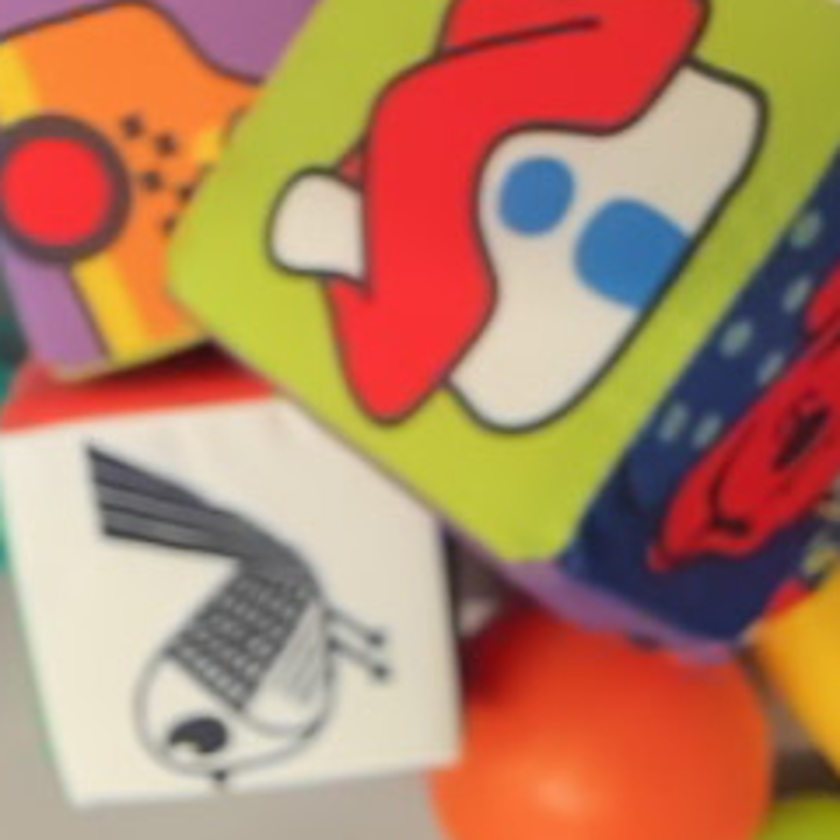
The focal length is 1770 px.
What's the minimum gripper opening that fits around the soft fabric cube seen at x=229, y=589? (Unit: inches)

3.1 inches

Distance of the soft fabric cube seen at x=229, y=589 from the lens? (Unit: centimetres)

32.4 centimetres

